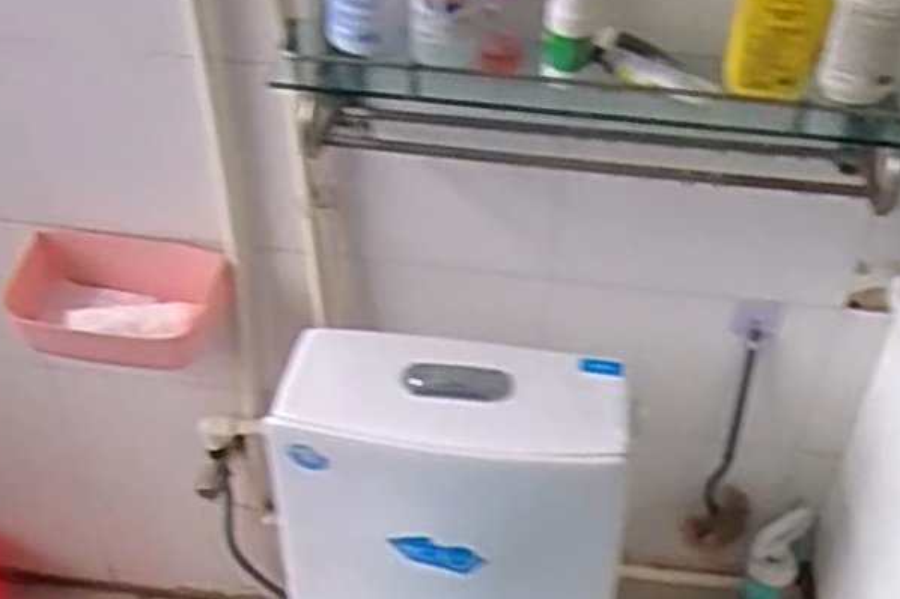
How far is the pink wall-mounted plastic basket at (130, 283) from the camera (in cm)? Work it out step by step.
Edges: (4, 285), (223, 313)
Physical span ≈ 25.7 cm
Span in the image = √((223 - 4)² + (313 - 285)²) = 221 px
Focal length ≈ 1090 px
Depth = focal length × physical span / span in the image = 1090 × 25.7 / 221 = 126.8 cm
